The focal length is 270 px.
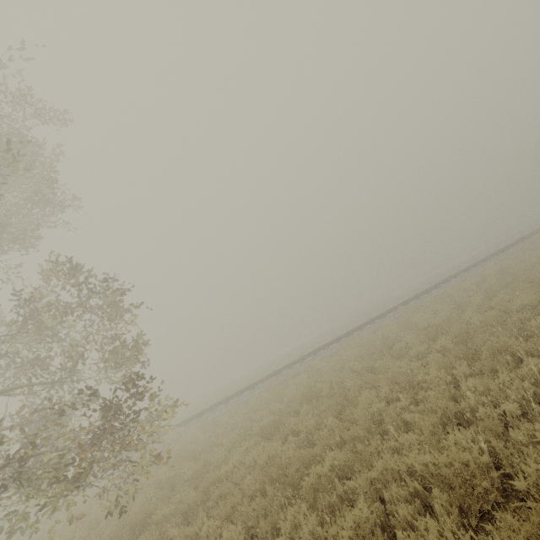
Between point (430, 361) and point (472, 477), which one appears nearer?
point (472, 477)

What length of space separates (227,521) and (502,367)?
22.6 feet

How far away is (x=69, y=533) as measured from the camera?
31.9 feet

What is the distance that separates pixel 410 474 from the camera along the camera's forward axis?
176 inches

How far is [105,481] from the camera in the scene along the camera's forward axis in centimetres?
1588

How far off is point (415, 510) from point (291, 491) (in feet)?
7.90

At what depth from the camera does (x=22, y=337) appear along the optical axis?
783cm

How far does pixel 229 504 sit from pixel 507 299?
11.4 metres

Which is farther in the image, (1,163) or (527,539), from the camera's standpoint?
(1,163)

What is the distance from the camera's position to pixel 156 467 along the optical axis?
12891mm

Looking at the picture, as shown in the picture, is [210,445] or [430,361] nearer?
[430,361]

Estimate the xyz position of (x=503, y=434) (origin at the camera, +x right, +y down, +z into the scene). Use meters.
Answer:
(3.76, 2.64, 4.35)

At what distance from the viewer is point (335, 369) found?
46.1ft

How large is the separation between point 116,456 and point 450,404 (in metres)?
7.68

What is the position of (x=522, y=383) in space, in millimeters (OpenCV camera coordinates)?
(4749, 2133, 5074)

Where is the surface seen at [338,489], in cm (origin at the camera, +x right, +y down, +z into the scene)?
(118, 377, 462)

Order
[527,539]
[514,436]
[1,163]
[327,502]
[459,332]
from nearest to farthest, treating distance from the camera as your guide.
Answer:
[527,539] < [514,436] < [327,502] < [459,332] < [1,163]

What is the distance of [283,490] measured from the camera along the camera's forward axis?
5.44m

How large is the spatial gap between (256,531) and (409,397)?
462cm

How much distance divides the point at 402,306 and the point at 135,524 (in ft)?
65.0

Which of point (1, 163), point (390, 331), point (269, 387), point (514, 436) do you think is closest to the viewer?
point (514, 436)

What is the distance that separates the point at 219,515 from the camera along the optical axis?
5852mm

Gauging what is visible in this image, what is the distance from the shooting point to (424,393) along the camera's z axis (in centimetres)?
675
